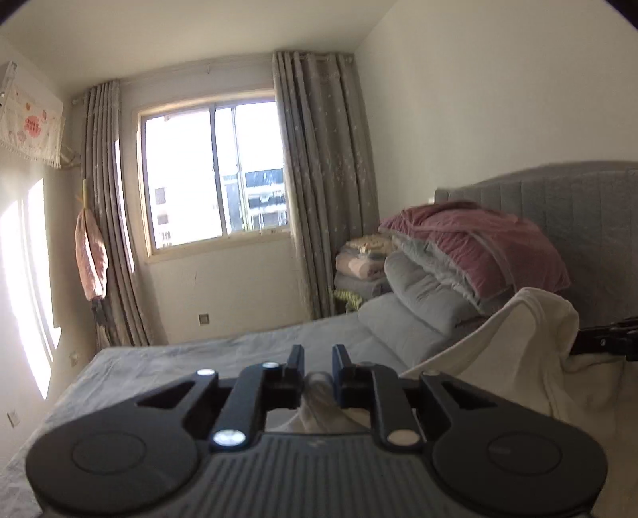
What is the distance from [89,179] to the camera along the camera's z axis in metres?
1.840

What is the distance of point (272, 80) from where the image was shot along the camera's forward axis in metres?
2.241

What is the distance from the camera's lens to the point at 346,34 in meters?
2.049

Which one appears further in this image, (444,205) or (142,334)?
(142,334)

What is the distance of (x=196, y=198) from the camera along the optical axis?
94.67 inches

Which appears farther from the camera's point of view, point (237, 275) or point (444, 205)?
point (237, 275)

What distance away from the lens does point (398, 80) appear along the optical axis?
2086 mm

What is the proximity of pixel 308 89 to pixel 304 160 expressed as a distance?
707 mm

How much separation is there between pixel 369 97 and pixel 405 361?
9.052ft

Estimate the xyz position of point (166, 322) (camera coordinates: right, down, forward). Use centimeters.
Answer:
(-134.0, 36.8, 239.4)

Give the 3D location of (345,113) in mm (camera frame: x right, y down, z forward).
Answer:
(254, -1500, 2359)

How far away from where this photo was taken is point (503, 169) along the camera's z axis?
1.282 metres

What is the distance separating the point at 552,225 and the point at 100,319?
10.073 ft

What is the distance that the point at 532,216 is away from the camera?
3.536 ft

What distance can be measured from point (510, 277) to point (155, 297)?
248.2 cm

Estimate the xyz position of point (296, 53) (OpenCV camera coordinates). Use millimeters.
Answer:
(-187, -2110, 2164)

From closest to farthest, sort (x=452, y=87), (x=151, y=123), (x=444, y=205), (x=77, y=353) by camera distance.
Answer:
(x=444, y=205)
(x=452, y=87)
(x=77, y=353)
(x=151, y=123)

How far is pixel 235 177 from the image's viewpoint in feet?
8.031

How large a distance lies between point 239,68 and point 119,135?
4.044ft

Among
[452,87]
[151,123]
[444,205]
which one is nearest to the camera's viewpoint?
[444,205]

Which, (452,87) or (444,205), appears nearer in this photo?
(444,205)

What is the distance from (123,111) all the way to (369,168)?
7.571 feet

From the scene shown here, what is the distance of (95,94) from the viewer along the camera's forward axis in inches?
66.87
